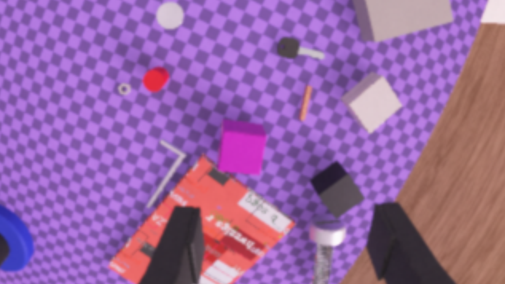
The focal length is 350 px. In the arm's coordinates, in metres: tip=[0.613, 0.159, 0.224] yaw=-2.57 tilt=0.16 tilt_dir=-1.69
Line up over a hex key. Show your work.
Hex key: at (169, 173)
Where the gripper would land: (242, 92)
Gap right in the picture ~ -0.072 m
Gap up in the picture ~ -0.076 m
Picture right, in the arm's axes = (cos(yaw), sin(yaw)) = (cos(-2.57), sin(-2.57)) = (-0.841, -0.541)
Picture up, in the arm's axes = (-sin(yaw), cos(yaw)) = (0.541, -0.841)
Move = gap right * picture right + gap up * picture up = -0.072 * (-0.841, -0.541) + (-0.076) * (0.541, -0.841) = (0.019, 0.103) m
New position = tip + move = (0.613, 0.159) + (0.019, 0.103) = (0.632, 0.262) m
Length of the move = sqrt(0.019**2 + 0.103**2) = 0.105 m
Already lined up (within 0.02 m)? 0.105 >= 0.02, so no
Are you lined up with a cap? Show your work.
Cap: at (155, 78)
Where the gripper would land: (242, 92)
Gap right in the picture ~ -0.074 m
Gap up in the picture ~ 0.019 m
Picture right, in the arm's axes = (cos(yaw), sin(yaw)) = (cos(-2.57), sin(-2.57)) = (-0.841, -0.541)
Picture up, in the arm's axes = (-sin(yaw), cos(yaw)) = (0.541, -0.841)
Move = gap right * picture right + gap up * picture up = -0.074 * (-0.841, -0.541) + 0.019 * (0.541, -0.841) = (0.073, 0.024) m
New position = tip + move = (0.613, 0.159) + (0.073, 0.024) = (0.686, 0.183) m
Length of the move = sqrt(0.073**2 + 0.024**2) = 0.077 m
Lined up (within 0.02 m)? 0.077 >= 0.02, so no
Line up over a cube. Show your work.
Cube: at (241, 147)
Where the gripper would land: (242, 92)
Gap right in the picture ~ -0.003 m
Gap up in the picture ~ -0.041 m
Picture right, in the arm's axes = (cos(yaw), sin(yaw)) = (cos(-2.57), sin(-2.57)) = (-0.841, -0.541)
Picture up, in the arm's axes = (-sin(yaw), cos(yaw)) = (0.541, -0.841)
Move = gap right * picture right + gap up * picture up = -0.003 * (-0.841, -0.541) + (-0.041) * (0.541, -0.841) = (-0.020, 0.036) m
New position = tip + move = (0.613, 0.159) + (-0.020, 0.036) = (0.593, 0.195) m
Length of the move = sqrt((-0.020)**2 + 0.036**2) = 0.041 m
Already lined up (within 0.02 m)? 0.041 >= 0.02, so no
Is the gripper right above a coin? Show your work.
Coin: at (169, 15)
Where the gripper would land: (242, 92)
Gap right in the picture ~ -0.064 m
Gap up in the picture ~ 0.072 m
Picture right, in the arm's axes = (cos(yaw), sin(yaw)) = (cos(-2.57), sin(-2.57)) = (-0.841, -0.541)
Picture up, in the arm's axes = (-sin(yaw), cos(yaw)) = (0.541, -0.841)
Move = gap right * picture right + gap up * picture up = -0.064 * (-0.841, -0.541) + 0.072 * (0.541, -0.841) = (0.093, -0.026) m
New position = tip + move = (0.613, 0.159) + (0.093, -0.026) = (0.706, 0.133) m
Length of the move = sqrt(0.093**2 + (-0.026)**2) = 0.097 m
Lined up (within 0.02 m)? 0.097 >= 0.02, so no
